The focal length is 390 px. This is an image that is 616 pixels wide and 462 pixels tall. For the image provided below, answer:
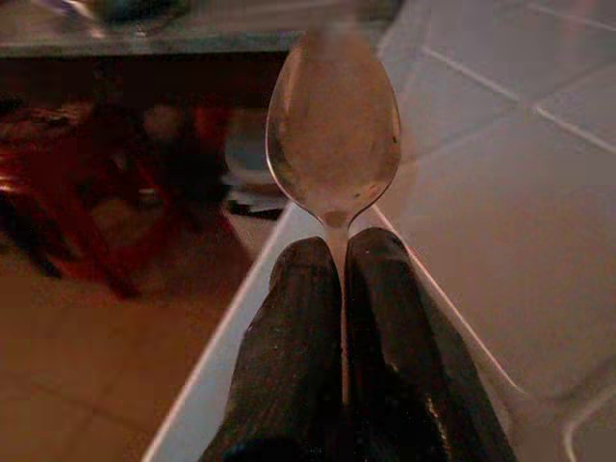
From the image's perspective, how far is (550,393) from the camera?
0.339 ft

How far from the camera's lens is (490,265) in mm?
141

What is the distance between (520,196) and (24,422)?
1.049 meters

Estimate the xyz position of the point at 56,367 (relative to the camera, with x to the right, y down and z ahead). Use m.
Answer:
(-0.575, 0.321, 0.880)

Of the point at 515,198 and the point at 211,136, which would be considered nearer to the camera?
the point at 515,198

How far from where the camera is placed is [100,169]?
86.3 centimetres

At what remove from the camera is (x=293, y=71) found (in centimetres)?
12.5

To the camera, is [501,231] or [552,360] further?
[501,231]

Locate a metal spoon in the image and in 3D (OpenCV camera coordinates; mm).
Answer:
(333, 144), at (7, -25, 122)

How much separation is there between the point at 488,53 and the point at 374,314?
0.278 metres

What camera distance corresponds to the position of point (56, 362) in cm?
88.8

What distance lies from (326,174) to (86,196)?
90.1cm

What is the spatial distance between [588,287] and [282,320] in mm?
116

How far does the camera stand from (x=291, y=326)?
0.206 feet

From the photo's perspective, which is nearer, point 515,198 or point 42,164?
point 515,198

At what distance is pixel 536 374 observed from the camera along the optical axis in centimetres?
10.8

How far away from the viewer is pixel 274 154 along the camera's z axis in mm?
123

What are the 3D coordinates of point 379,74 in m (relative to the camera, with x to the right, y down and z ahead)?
(0.022, -0.048, 0.125)
